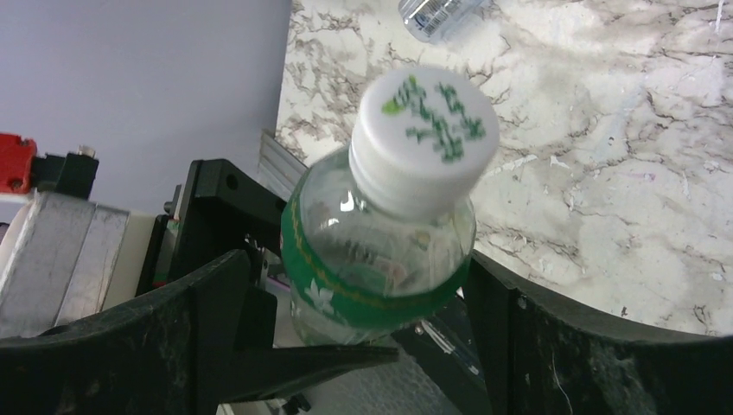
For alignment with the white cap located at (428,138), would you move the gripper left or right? right
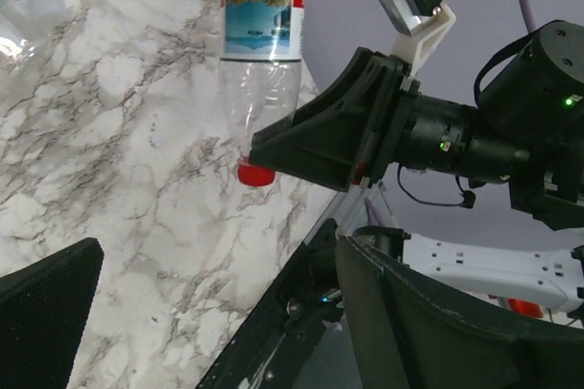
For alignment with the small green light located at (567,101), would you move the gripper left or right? right
